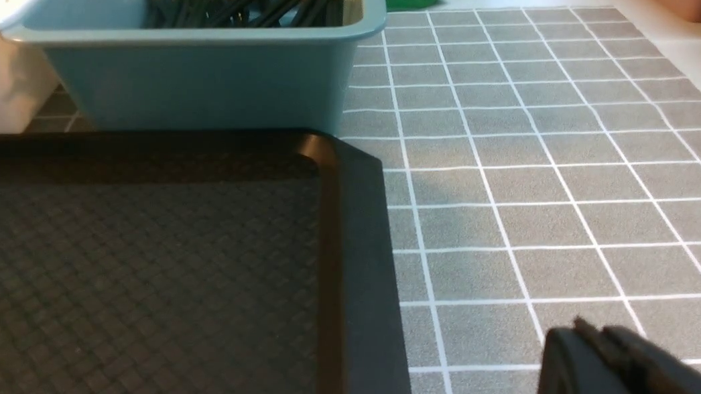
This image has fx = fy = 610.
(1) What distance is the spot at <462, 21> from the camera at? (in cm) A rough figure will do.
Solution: 56
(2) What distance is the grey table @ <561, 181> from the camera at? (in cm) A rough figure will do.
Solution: 37
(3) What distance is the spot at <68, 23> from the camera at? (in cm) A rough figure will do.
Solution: 42
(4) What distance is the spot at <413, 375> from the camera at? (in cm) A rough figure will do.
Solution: 26
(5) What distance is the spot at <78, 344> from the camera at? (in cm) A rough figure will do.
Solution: 28
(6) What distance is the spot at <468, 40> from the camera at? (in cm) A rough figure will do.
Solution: 53
